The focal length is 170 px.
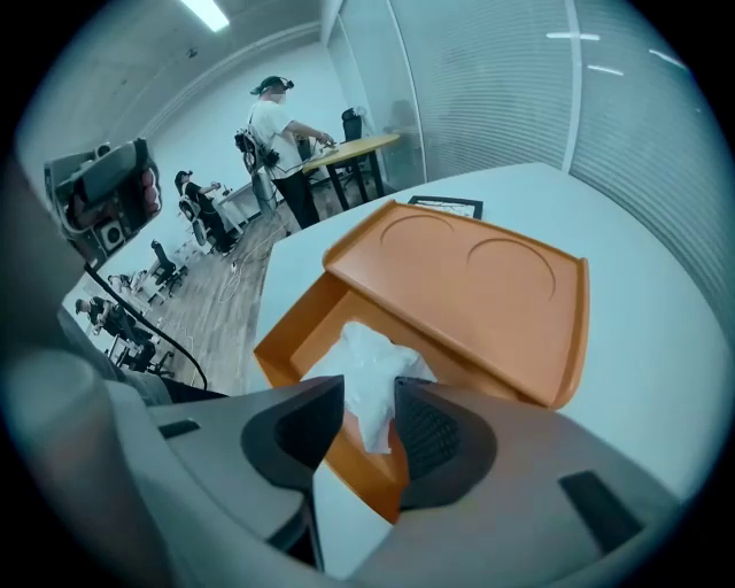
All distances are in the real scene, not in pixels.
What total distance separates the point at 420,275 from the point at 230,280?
294.1cm

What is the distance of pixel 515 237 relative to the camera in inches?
5.71

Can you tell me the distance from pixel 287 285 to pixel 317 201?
9.809ft

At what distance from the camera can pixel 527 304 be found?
0.356 feet

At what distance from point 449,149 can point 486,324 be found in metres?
1.328

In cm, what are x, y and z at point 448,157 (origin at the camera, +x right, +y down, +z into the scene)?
(55.4, -92.0, 95.9)

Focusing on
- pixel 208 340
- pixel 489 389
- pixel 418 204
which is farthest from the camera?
pixel 208 340

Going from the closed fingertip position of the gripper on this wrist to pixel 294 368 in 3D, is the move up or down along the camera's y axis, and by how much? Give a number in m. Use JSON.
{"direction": "down", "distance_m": 0.043}

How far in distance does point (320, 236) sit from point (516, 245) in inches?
14.56

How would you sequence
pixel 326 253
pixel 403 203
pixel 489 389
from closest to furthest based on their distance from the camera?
pixel 489 389 < pixel 326 253 < pixel 403 203

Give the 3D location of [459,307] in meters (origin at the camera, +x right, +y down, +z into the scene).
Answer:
(0.072, 0.012, 0.127)

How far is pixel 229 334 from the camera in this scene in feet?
5.205

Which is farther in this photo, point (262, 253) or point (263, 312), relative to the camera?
point (262, 253)

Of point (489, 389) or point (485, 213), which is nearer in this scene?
point (489, 389)

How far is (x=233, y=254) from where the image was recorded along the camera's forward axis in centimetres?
270.5

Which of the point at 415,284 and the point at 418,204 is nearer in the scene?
the point at 415,284

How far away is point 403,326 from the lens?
0.197 metres

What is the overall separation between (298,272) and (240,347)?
1682 mm

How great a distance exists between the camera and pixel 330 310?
23.3 cm

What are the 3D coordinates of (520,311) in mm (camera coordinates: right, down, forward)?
(117, 16, 108)

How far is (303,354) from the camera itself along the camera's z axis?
0.207 meters

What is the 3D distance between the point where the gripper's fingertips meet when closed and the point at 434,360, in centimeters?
9.8

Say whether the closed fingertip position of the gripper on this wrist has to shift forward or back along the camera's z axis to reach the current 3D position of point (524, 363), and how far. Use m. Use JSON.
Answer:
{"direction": "back", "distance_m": 0.018}

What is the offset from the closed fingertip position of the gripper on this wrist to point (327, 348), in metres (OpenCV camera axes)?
(-0.042, 0.017, 0.098)

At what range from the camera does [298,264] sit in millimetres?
346

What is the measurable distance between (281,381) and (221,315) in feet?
8.009

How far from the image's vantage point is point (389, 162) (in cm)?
188.5
